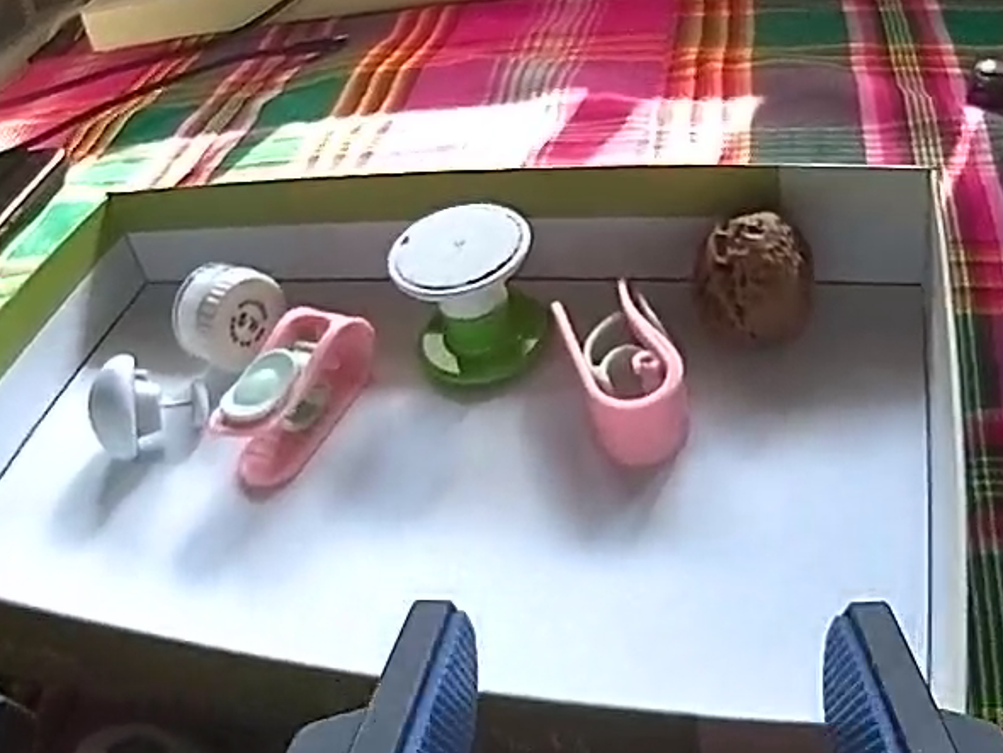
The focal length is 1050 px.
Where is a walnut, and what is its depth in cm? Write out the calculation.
Location: (755, 281)
Edge pixels: (752, 213), (752, 342)
Span in the image = 342 - 213 = 129 px
Actual span ≈ 2.9 cm
Depth = focal length * actual span / span in the image = 1050 * 2.9 / 129 = 23.6 cm
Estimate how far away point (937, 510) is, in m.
0.193
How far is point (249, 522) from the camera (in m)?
0.226
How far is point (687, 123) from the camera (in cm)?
33.5
